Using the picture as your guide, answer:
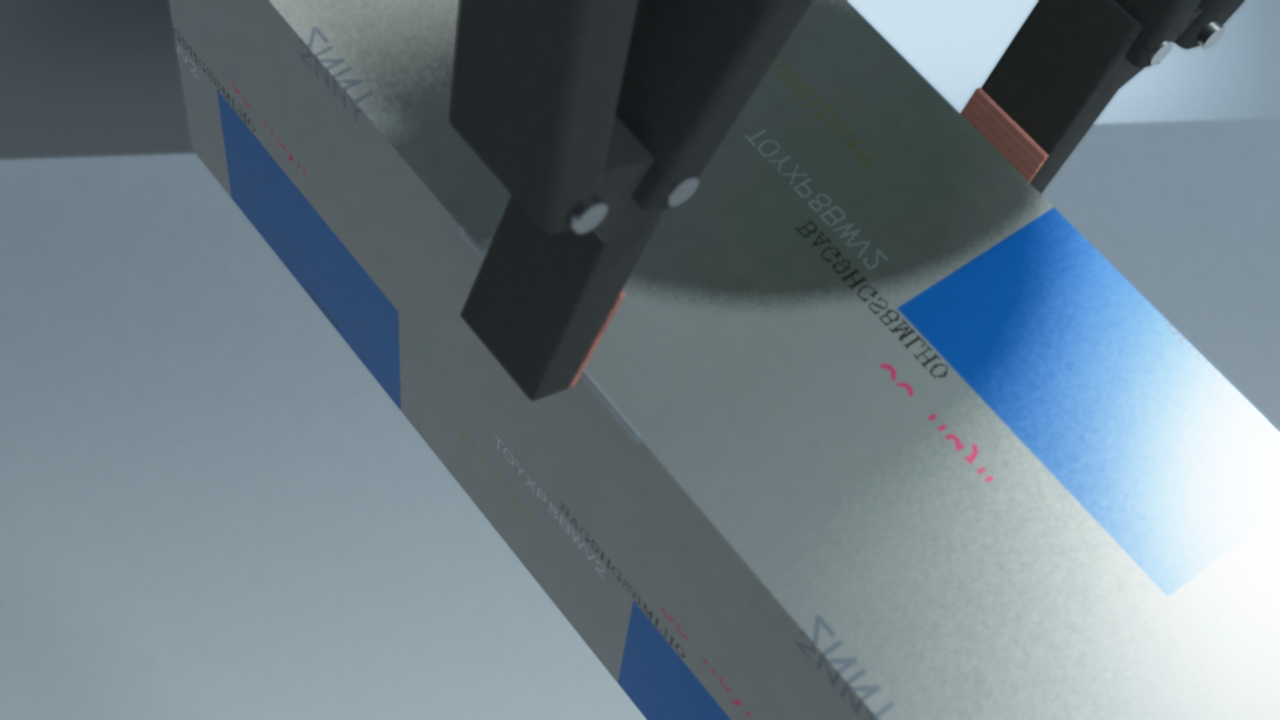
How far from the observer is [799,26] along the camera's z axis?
1.023ft

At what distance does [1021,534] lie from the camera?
272 millimetres

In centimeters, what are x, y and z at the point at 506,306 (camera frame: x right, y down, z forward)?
(-1.7, -0.7, 27.4)

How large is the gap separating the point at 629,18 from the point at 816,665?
9.0 cm

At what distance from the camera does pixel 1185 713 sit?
26.1 cm

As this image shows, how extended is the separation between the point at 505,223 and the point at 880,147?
61 mm

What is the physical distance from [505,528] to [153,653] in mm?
618

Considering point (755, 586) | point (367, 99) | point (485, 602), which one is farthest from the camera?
point (485, 602)

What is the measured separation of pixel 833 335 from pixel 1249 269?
1948mm

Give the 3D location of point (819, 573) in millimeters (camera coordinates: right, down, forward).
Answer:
(22, 26, 267)

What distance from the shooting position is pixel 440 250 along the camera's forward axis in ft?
0.99

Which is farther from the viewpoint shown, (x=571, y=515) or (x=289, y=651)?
(x=289, y=651)

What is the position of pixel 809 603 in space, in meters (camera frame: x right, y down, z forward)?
(0.021, 0.030, 0.265)

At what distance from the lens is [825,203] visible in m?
0.30

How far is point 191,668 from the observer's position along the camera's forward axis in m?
0.90

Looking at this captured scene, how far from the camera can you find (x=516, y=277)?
10.64 inches

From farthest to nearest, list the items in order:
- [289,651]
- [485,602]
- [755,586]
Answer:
[485,602]
[289,651]
[755,586]

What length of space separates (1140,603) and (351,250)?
13.4 cm

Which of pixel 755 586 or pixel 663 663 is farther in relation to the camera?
pixel 663 663

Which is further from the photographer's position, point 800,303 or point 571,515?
point 571,515

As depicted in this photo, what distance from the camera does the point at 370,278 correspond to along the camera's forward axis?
333 millimetres

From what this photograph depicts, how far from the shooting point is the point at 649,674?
32.0 centimetres
